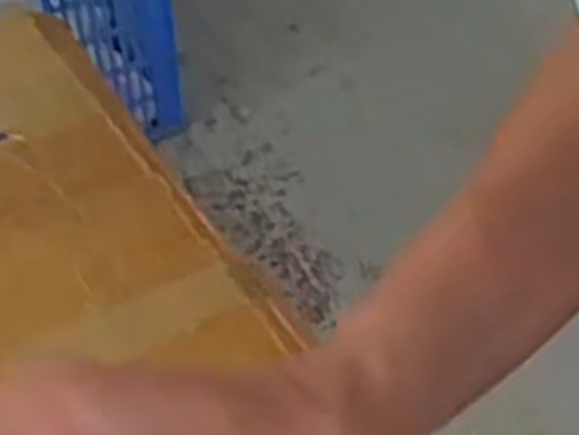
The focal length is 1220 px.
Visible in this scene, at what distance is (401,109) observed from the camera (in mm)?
1877

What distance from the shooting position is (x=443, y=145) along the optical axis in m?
1.847

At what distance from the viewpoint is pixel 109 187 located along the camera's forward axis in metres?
0.499

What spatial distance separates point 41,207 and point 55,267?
0.040 meters

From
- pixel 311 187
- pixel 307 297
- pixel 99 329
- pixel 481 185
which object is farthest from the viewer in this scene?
pixel 311 187

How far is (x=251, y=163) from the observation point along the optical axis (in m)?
1.817

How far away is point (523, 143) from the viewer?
13.37 inches

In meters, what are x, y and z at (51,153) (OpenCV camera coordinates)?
(-0.102, -0.027, 0.520)

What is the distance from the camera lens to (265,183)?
1.783 m

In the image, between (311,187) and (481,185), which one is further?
(311,187)

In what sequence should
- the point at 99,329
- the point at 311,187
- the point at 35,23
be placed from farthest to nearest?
the point at 311,187 > the point at 35,23 > the point at 99,329

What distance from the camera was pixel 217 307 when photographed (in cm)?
44.4

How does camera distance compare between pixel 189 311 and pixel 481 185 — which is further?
pixel 189 311

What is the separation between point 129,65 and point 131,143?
1.317m

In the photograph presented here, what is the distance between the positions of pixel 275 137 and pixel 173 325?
4.671ft

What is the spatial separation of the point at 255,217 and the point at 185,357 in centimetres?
129.8

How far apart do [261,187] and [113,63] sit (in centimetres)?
29.0

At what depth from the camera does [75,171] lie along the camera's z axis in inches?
20.19

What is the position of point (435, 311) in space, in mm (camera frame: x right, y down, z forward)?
(35, 23, 296)

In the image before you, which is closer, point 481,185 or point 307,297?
point 481,185

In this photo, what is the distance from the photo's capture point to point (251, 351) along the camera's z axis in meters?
0.439

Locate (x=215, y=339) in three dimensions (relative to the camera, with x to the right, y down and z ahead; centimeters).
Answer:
(-2.7, 4.4, 44.0)
